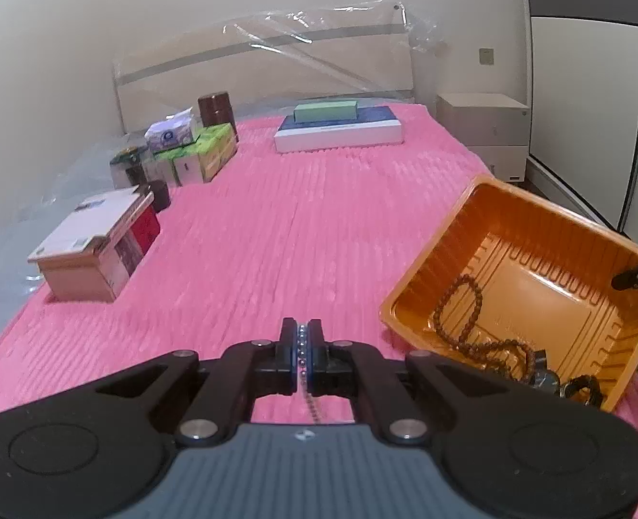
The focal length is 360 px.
<question>Estimate the true distance between point (192, 103) and point (222, 264). Roughly is fine.</question>
<answer>Approx. 1.4 metres.</answer>
<question>How far is point (192, 103) from where the picture was taken? Roughly is fine.</question>
<answer>Approx. 1.6 metres.</answer>
<question>Compute the depth of point (222, 264) in camera coordinates. Roughly is fine.</question>
<answer>Approx. 0.5 metres.</answer>
